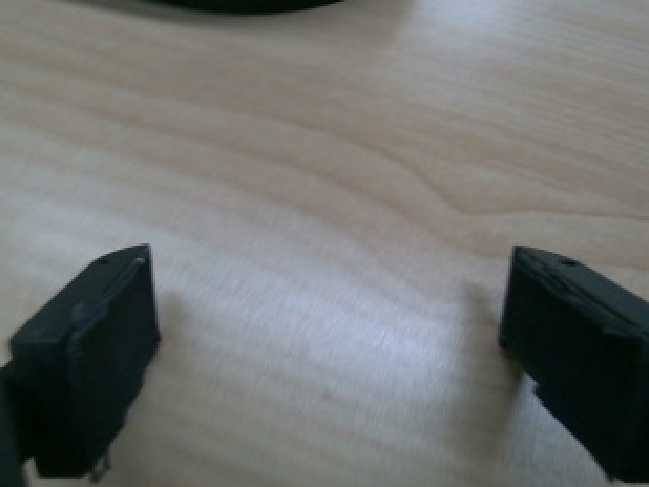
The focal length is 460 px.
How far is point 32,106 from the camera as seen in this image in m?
0.125

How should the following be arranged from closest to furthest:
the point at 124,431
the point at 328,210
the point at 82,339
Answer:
the point at 82,339
the point at 124,431
the point at 328,210

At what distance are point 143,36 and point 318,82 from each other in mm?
57

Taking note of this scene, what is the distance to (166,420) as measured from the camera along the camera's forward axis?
0.310 feet

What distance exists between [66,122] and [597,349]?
13.4 cm

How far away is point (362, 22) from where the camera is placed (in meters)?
0.146

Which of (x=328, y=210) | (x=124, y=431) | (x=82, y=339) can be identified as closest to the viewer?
(x=82, y=339)

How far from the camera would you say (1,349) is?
0.320 ft

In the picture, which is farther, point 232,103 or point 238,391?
point 232,103

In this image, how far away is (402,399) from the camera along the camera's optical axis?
100 mm

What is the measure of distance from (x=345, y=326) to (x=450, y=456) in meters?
0.034

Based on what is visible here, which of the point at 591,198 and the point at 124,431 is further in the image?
the point at 591,198

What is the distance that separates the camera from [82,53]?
13.4 centimetres

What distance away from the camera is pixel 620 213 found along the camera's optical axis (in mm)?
124

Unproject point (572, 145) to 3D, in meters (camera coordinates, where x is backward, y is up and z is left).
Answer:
(-0.131, 0.027, -0.068)

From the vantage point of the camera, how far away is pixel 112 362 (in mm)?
68

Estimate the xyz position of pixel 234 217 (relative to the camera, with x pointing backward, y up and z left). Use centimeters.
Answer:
(-11.5, 0.7, 2.3)

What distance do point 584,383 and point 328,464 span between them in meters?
0.051

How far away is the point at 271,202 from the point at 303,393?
4.8 centimetres

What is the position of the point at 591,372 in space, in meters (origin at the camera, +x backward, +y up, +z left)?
(-0.069, -0.019, -0.039)

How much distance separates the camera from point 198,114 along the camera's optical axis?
5.00 inches

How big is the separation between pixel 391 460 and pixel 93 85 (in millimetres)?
127

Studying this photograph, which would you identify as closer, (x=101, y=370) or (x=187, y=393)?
(x=101, y=370)
